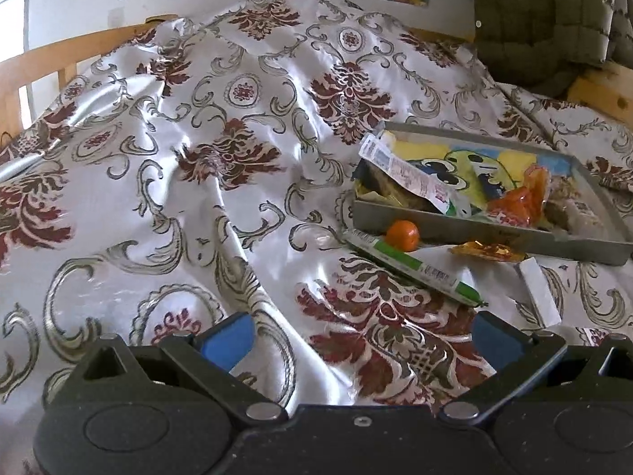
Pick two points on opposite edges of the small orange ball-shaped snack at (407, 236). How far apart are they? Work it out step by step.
Actual size ≈ 3.2 cm
Endpoints: (388, 229), (418, 241)
Apparent size = √((418 − 388)² + (241 − 229)²) = 32 px
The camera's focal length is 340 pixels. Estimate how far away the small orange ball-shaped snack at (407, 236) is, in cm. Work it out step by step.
Distance = focal length × actual size / apparent size = 340 × 3.2 / 32 = 34.0 cm
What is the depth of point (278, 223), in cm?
32.7
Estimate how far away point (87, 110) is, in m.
0.331
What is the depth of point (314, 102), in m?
0.537
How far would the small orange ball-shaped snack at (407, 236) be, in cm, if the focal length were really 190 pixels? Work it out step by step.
Distance = focal length × actual size / apparent size = 190 × 3.2 / 32 = 19.0 cm
